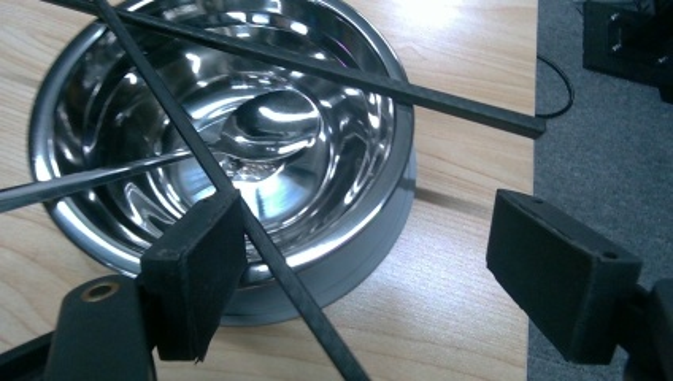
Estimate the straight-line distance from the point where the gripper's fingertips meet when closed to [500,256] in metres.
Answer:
0.04

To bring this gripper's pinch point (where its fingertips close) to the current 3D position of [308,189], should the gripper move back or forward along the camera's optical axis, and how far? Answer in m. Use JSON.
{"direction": "forward", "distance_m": 0.048}

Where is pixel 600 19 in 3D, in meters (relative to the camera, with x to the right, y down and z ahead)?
(0.862, -0.556, 1.110)

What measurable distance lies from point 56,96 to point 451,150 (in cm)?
17.2

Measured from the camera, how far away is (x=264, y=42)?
0.17m

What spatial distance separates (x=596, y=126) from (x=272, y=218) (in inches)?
44.75

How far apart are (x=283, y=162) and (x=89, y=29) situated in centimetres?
9.2

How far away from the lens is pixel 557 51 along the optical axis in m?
1.07

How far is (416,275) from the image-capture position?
0.15 metres

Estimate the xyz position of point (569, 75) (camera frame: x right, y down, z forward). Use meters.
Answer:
(0.710, -0.351, 1.036)

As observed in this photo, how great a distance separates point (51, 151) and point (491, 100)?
0.20 m

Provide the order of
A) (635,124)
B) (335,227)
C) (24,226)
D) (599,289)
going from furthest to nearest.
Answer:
1. (635,124)
2. (24,226)
3. (335,227)
4. (599,289)

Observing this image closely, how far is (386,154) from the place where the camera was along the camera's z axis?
122mm

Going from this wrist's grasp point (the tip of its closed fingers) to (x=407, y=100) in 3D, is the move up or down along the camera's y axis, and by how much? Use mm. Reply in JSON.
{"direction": "up", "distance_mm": 42}

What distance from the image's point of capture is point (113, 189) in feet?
0.42

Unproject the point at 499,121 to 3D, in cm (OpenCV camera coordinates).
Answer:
(5.9, -2.5, 12.4)

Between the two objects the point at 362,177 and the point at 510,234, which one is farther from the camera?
the point at 362,177

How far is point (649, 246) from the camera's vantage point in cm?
83.9

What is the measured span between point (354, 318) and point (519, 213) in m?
0.09

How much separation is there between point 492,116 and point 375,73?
0.05 meters

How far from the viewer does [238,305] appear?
0.14 meters

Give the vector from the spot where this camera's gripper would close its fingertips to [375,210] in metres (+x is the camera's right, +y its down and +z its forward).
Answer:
(0.004, -0.002, 0.000)

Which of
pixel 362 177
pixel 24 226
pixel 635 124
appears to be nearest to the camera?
pixel 362 177

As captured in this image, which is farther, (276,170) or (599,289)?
(276,170)

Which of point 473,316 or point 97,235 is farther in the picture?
point 473,316

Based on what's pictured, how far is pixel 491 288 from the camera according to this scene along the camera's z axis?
0.506 ft

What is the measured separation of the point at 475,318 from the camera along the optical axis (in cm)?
14.9
